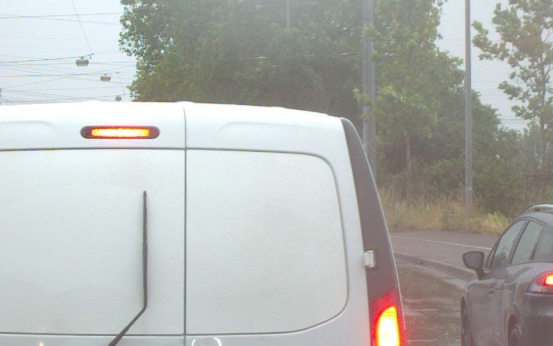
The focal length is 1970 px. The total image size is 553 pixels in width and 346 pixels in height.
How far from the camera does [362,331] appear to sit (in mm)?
5845

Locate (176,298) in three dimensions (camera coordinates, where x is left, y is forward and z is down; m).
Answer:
(0.29, 5.76, 0.37)

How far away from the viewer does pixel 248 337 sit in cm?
577

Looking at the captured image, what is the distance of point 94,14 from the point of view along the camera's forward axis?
5.87 metres

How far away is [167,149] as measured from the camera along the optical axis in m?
5.82

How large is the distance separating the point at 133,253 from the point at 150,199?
17 centimetres

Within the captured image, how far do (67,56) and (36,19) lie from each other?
5.6 inches

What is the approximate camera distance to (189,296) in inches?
228

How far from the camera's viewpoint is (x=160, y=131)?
19.2ft

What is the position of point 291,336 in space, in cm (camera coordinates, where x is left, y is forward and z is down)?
(-4, 577, 48)

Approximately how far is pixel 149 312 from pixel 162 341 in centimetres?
9

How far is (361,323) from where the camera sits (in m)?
5.84

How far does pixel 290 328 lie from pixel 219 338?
211mm

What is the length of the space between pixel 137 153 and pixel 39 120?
0.51m

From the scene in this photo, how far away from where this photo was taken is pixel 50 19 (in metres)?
5.81

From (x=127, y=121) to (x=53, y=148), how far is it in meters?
0.24

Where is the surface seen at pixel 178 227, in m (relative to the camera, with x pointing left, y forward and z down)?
(0.29, 5.78, 0.16)

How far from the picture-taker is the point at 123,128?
5.88 m
